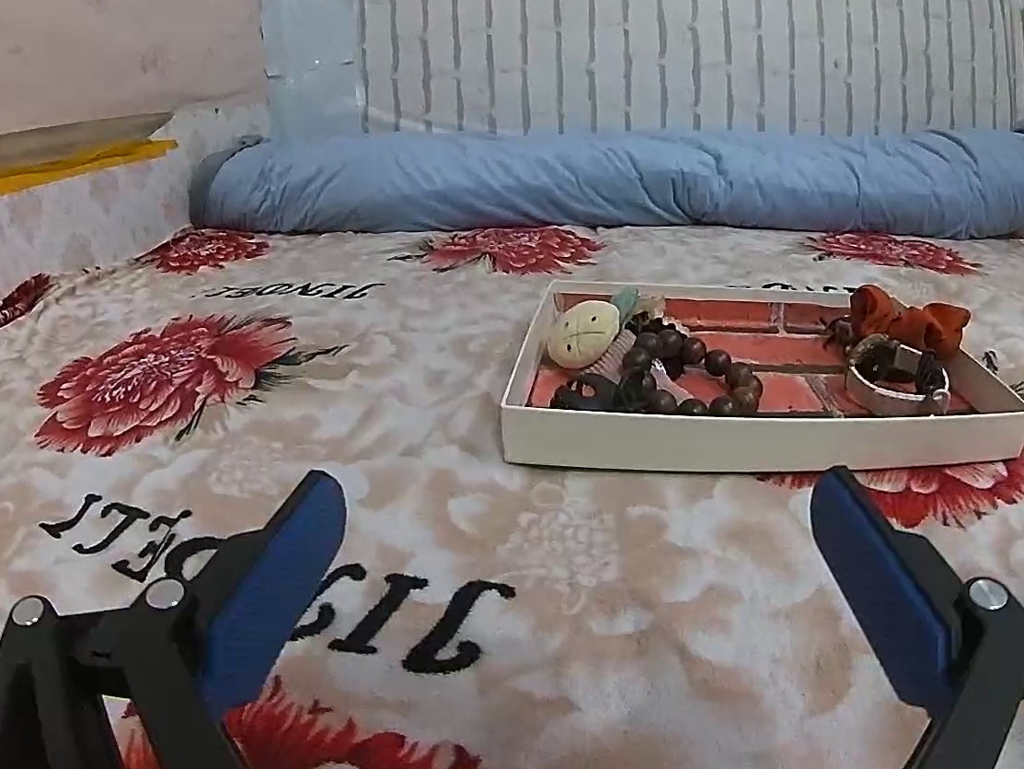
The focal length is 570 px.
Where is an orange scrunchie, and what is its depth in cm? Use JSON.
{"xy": [935, 325], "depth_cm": 35.2}
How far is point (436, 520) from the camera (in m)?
0.256
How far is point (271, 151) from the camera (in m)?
0.986
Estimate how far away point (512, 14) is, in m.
1.205
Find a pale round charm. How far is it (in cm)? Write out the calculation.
Pixel: (582, 333)
Opposite edges: (554, 363), (612, 304)
Size in the image = √((612 - 554)² + (363 - 304)²) = 83 px
Real size ≈ 5.6 cm
Depth = focal length · real size / size in the image = 570 · 5.6 / 83 = 38.5 cm
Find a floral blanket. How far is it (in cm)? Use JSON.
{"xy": [603, 699], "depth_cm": 16.3}
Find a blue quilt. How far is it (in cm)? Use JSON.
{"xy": [966, 184], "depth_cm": 84.9}
